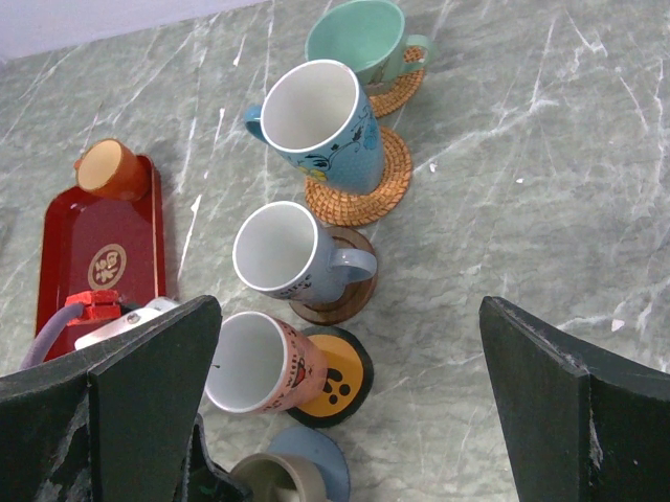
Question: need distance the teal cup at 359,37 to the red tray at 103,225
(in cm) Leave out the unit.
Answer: 36.8

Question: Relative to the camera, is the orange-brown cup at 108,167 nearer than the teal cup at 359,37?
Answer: No.

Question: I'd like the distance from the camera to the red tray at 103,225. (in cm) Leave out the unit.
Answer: 55.7

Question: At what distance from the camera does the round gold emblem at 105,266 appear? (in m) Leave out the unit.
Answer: 0.531

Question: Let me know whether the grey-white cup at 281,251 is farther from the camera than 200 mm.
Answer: Yes.

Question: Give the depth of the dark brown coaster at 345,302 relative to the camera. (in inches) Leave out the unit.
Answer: 15.2

